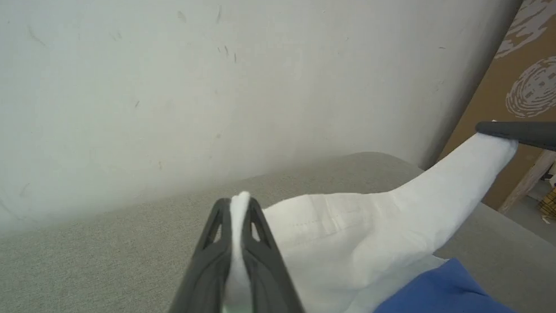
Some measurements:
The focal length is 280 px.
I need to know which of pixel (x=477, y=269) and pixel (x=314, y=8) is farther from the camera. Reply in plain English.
The more distant is pixel (x=314, y=8).

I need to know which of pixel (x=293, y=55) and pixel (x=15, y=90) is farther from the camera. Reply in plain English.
The more distant is pixel (x=293, y=55).

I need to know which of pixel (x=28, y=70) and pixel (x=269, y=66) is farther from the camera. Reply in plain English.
The more distant is pixel (x=269, y=66).

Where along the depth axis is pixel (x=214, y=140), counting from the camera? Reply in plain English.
About 56.4 cm from the camera.

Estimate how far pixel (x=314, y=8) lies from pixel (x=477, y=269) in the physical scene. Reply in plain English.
It comes to 49.4 cm.

